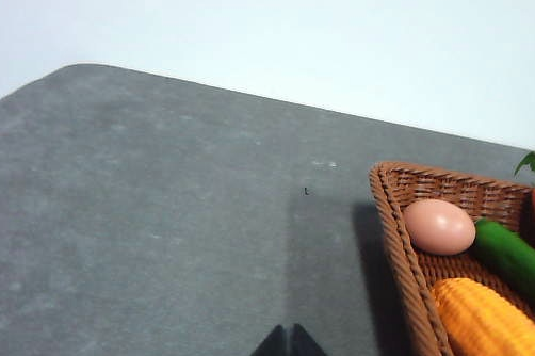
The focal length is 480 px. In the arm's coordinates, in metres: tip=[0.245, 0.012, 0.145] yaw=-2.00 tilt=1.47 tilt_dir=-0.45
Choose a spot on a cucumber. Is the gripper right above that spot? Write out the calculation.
Cucumber: at (532, 279)
Spot straight below the gripper: below the image
Gap right in the image ≈ 0.196 m
Gap up in the image ≈ 0.204 m
Image right, in the arm's axes = (cos(yaw), sin(yaw)) = (cos(-2.00), sin(-2.00)) = (-0.416, -0.909)
Image up, in the arm's axes = (-sin(yaw), cos(yaw)) = (0.909, -0.416)
Move = gap right × image right + gap up × image up = 0.196 × (-0.416, -0.909) + 0.204 × (0.909, -0.416) = (0.104, -0.263) m
Goal = tip + move = (0.245, 0.012) + (0.104, -0.263) = (0.349, -0.251) m
Distance to move = √(0.104² + (-0.263)²) = 0.283 m
Lined up (within 0.02 m)? 0.283 ≥ 0.02, so no
